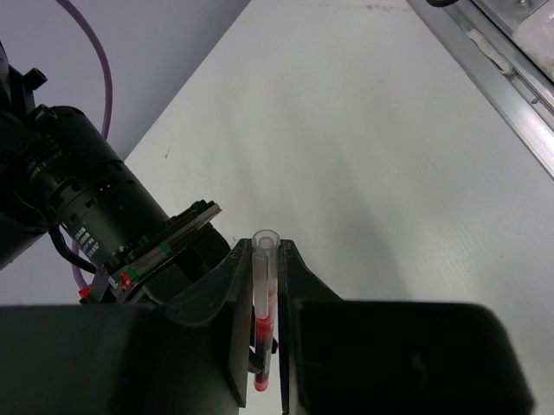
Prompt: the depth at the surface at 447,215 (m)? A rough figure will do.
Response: 0.29 meters

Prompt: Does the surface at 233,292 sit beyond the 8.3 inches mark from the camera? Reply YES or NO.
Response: NO

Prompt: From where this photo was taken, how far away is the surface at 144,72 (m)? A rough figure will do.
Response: 0.65 meters

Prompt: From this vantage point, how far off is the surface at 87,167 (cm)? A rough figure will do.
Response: 21 centimeters

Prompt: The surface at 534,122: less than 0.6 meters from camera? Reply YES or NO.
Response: YES

